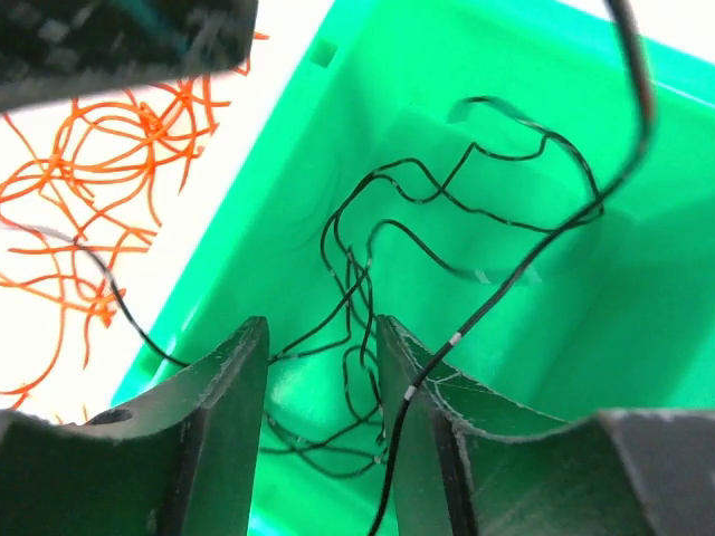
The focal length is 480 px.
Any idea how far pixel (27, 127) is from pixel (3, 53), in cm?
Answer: ~20.9 centimeters
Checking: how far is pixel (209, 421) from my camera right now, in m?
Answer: ~0.071 meters
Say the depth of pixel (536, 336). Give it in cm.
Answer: ~18.1 centimeters
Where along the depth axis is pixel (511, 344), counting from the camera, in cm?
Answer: ~18.2 centimeters
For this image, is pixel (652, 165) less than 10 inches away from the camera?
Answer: yes
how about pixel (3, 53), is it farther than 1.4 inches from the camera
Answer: yes
